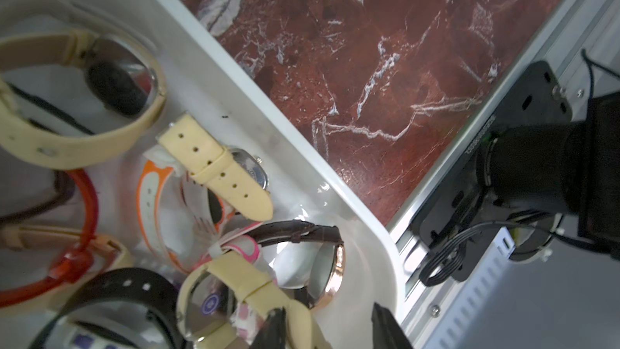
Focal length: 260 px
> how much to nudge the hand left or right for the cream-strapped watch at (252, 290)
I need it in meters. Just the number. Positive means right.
-0.031
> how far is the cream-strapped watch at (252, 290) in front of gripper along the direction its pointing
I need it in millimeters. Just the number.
11
